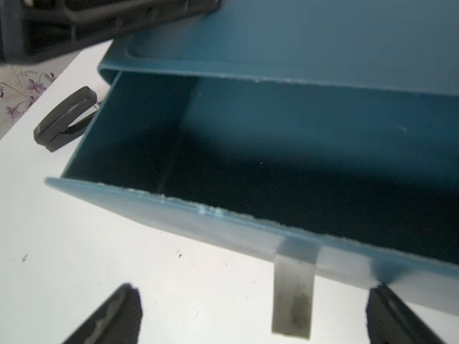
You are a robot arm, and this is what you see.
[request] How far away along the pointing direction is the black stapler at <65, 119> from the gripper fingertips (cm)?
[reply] 29.6
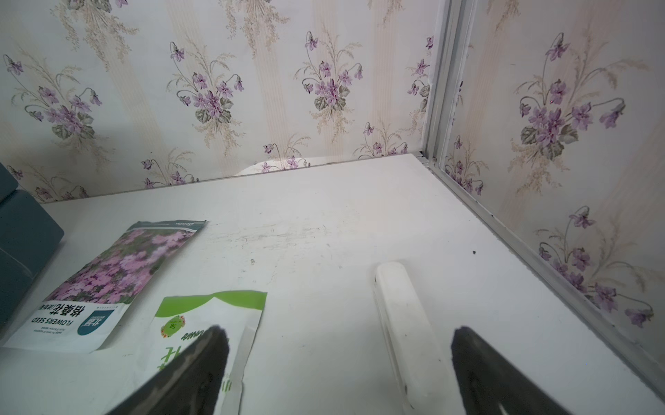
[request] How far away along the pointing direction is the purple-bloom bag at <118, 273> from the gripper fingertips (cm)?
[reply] 13.6
